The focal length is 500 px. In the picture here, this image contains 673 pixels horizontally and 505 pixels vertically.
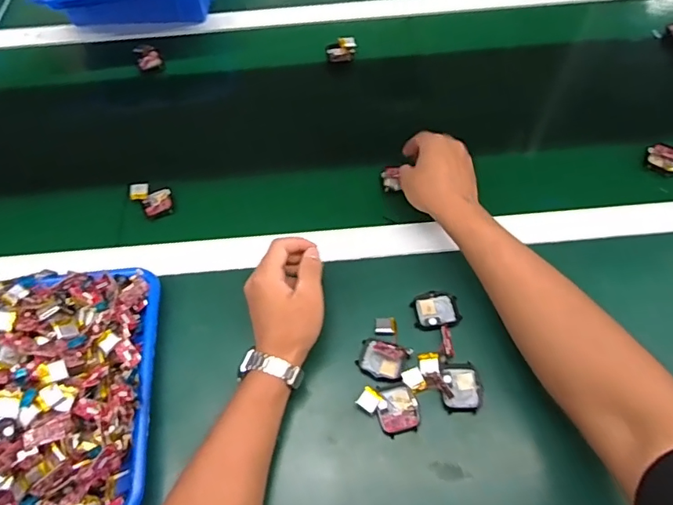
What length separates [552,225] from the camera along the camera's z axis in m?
0.693

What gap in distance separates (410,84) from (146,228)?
26.32 inches

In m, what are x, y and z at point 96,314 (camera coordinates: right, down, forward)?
(-0.240, 0.062, 0.497)

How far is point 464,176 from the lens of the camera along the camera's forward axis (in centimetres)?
51.6

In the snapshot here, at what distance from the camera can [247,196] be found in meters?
0.628

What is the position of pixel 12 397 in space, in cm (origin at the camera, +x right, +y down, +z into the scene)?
(-27.4, 12.3, 41.9)

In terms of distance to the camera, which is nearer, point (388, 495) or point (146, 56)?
point (388, 495)

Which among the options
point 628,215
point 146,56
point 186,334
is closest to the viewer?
point 186,334

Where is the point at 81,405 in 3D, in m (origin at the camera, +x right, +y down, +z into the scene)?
(-0.226, 0.136, 0.440)

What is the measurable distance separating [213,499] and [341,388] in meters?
0.149

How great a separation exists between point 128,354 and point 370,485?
0.845 ft

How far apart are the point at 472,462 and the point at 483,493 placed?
1.03 inches

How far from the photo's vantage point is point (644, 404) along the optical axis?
0.363m

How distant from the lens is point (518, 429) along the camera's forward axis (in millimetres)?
455

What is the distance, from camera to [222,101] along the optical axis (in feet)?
2.657

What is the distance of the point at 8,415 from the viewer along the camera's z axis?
1.360 feet

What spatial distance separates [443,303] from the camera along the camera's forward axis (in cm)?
51.7

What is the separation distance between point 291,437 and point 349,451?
0.177 feet

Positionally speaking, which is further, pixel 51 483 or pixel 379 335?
pixel 379 335

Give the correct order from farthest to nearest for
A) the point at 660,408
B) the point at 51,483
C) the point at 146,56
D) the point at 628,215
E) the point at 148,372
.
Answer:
the point at 146,56, the point at 628,215, the point at 148,372, the point at 51,483, the point at 660,408

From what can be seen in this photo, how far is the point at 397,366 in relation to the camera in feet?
1.595

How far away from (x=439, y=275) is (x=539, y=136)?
61.0cm
